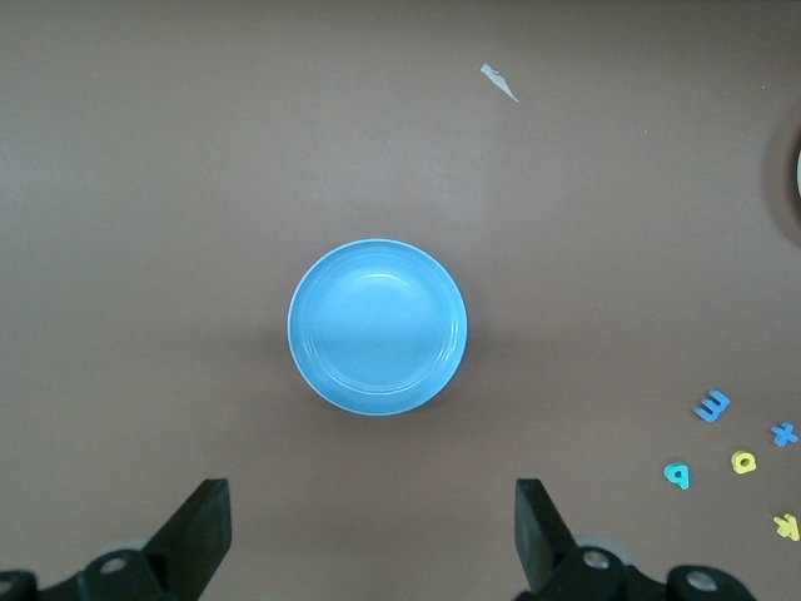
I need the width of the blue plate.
0.195m
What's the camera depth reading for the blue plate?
0.548m
